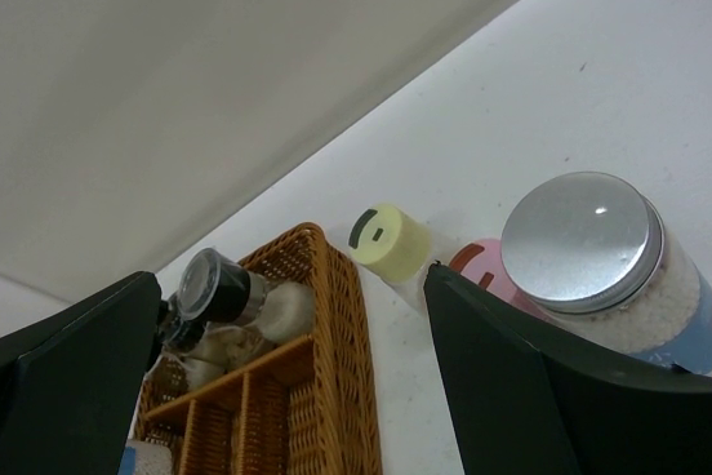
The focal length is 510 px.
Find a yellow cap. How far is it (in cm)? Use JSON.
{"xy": [390, 244], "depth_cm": 32.9}
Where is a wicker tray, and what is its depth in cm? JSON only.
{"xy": [275, 440], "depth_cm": 43.9}
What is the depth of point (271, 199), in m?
0.700
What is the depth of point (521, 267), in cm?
20.5
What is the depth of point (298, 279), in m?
0.540
